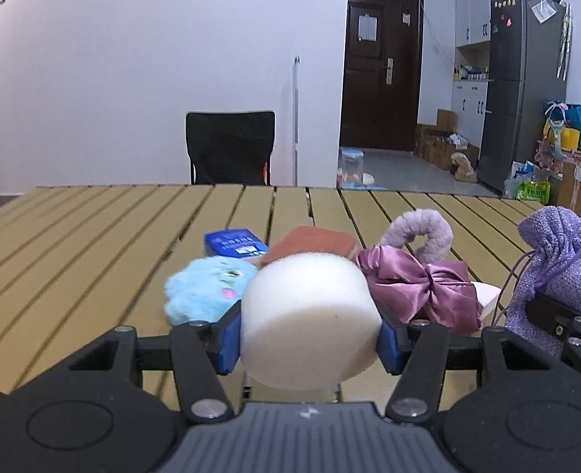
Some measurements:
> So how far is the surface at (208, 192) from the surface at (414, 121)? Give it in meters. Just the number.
3.852
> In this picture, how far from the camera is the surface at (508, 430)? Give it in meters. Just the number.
0.045
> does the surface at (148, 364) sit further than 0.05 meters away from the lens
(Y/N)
Y
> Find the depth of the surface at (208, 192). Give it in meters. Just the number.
0.614
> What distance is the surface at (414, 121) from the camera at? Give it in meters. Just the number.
3.831
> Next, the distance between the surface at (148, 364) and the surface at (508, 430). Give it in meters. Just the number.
0.096
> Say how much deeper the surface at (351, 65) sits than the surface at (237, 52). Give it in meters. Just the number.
2.033
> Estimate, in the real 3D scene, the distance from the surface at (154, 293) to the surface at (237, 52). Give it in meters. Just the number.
1.615
